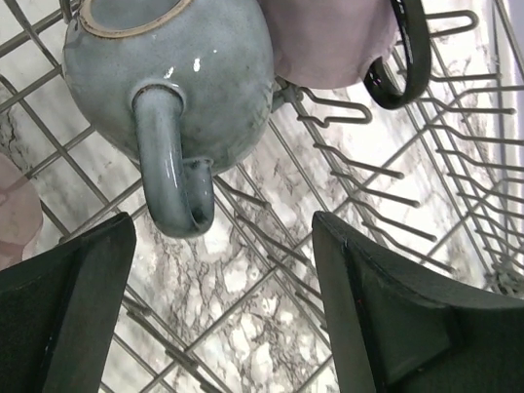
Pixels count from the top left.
Give the along-axis distance from the fingertip plane to the mug at (168, 52).
Options: 3.9 centimeters | 1.0 centimeters | 2.0 centimeters
3.9 centimeters
sideways move needed to align with the mug at (168, 52)?
Left by 1.8 centimeters
